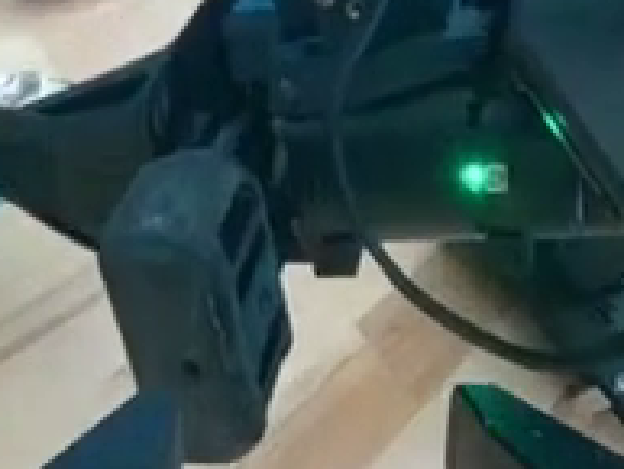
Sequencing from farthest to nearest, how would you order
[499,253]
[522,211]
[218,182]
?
[499,253] → [522,211] → [218,182]

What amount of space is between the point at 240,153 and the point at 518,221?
6.3 cm

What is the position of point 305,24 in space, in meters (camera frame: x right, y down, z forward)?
(-0.002, -0.044, 0.220)

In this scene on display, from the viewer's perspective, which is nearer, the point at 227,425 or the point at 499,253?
the point at 227,425

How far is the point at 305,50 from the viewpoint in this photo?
225 mm

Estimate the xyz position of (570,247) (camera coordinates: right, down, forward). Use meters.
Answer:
(0.116, 0.006, 0.482)

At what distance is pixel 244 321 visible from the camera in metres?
0.193

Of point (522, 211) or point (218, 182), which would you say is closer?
point (218, 182)

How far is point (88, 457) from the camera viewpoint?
8.5 cm

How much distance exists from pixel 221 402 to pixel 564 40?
8.8 centimetres

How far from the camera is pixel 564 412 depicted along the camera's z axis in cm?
48.7

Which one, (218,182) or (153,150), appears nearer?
(218,182)

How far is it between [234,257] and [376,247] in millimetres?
69

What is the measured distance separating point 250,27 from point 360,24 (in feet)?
0.105

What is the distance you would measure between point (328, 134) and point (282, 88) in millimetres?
14

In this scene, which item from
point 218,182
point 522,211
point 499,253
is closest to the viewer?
point 218,182

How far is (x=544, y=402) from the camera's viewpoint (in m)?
0.484

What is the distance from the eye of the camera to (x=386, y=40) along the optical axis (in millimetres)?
223

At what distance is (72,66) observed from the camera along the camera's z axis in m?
0.422

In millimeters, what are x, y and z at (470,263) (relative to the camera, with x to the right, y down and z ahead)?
(74, 14, 504)

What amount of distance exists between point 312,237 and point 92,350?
0.446 feet

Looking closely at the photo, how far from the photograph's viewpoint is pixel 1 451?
1.045 feet

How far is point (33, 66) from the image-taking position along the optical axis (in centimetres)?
41.0
